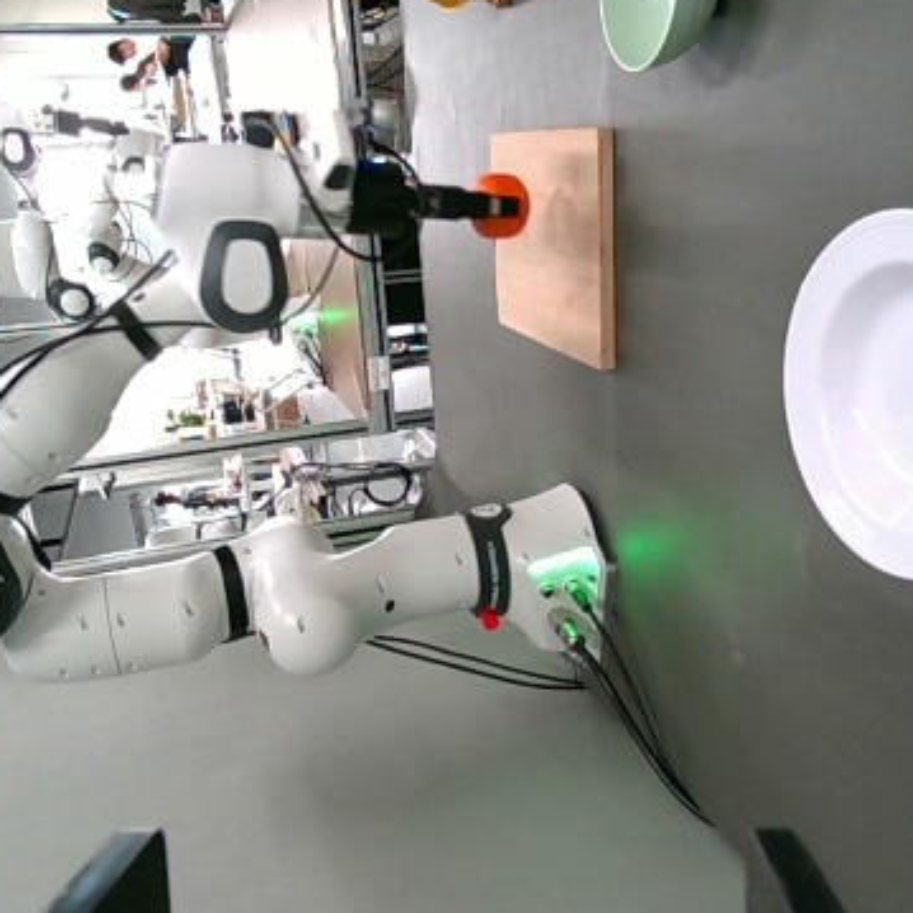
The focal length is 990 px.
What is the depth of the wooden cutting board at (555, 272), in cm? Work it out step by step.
Real size ~ 23.4 cm
Edge pixels: (551, 131), (558, 350)
Size in pixels = sqrt((558 - 551)**2 + (350 - 131)**2) = 219 px
Distance from the camera = focal length * real size / size in pixels = 990 * 23.4 / 219 = 105.8 cm
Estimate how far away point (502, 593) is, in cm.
111.9
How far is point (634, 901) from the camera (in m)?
0.883
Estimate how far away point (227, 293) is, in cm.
84.9
